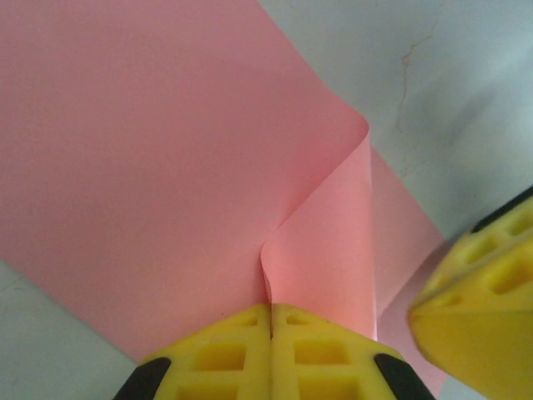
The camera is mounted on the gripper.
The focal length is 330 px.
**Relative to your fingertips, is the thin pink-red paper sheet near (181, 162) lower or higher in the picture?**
The thin pink-red paper sheet near (181, 162) is higher in the picture.

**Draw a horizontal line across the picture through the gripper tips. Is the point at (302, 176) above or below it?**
In the picture, the point at (302, 176) is above the gripper tips.

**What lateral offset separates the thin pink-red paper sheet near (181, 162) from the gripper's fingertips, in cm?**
Probably 2.5 centimeters left.

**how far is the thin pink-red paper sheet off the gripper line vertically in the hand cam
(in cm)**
4.2 centimeters up relative to the gripper axis.

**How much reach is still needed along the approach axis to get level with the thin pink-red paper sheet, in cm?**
I'd say 1.6 centimeters.

